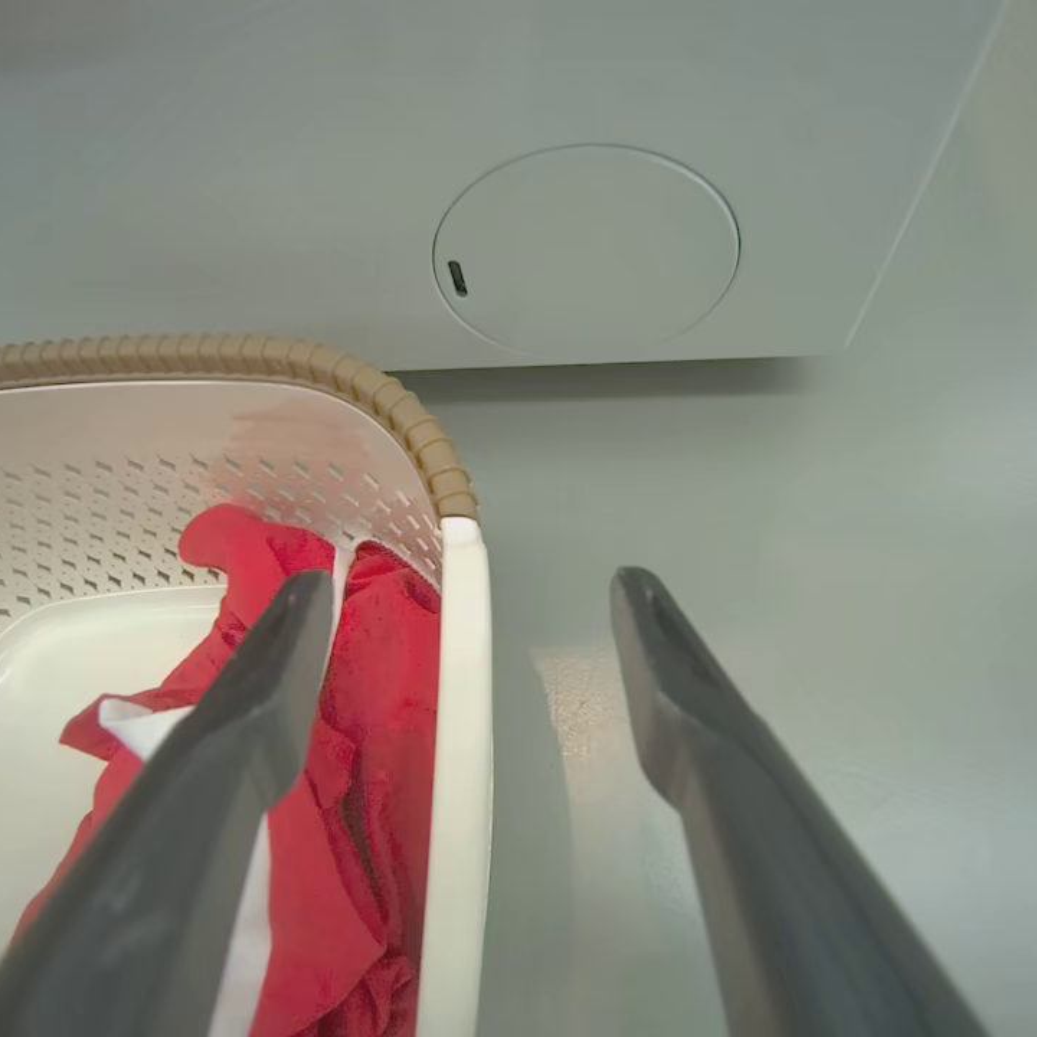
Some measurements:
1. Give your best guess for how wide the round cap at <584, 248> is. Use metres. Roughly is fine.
0.11 m
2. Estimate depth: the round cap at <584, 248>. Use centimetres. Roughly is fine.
25 cm
